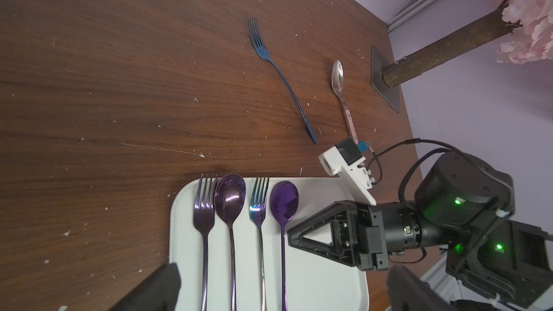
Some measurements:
Aiming the tool tip at the blue fork at (259, 41) without moving forward requires 1.5 inches to the left and 2.5 inches up.
Measured along the approach axis, the fingertips are short of the blue fork at (259, 41) by 14.4 inches.
